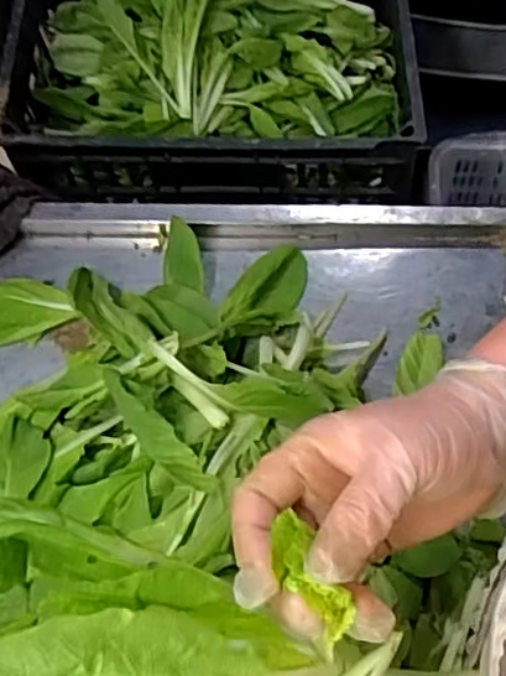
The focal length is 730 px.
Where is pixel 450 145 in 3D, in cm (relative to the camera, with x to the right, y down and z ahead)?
(33.9, -32.4, 122.0)

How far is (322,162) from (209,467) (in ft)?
1.534

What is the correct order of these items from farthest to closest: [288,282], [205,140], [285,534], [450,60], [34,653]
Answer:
[450,60]
[205,140]
[288,282]
[285,534]
[34,653]

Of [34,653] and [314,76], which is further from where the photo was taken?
[314,76]

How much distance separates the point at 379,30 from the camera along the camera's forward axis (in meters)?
0.916

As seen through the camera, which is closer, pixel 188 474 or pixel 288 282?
pixel 188 474

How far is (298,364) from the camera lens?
56.2 centimetres

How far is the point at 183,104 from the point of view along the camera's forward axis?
0.842 metres

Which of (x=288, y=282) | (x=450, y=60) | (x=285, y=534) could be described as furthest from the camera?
(x=450, y=60)

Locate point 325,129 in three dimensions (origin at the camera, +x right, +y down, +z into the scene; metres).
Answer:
(0.088, -0.238, 0.850)

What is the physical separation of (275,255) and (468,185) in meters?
0.789

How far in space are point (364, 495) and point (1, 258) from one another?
0.462 m

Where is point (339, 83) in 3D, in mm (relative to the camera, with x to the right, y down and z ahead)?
(104, -292, 854)

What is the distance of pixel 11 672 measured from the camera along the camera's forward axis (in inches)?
9.26

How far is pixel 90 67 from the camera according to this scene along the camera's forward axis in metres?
0.904

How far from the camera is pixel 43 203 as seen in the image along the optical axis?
2.123ft

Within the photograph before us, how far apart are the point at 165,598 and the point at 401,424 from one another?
117mm

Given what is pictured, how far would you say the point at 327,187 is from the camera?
884mm

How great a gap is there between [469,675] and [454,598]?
0.301 ft

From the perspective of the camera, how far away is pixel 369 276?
2.001ft

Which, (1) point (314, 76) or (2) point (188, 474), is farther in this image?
(1) point (314, 76)

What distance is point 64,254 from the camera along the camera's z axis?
650 millimetres

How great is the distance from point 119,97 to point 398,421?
2.259 ft
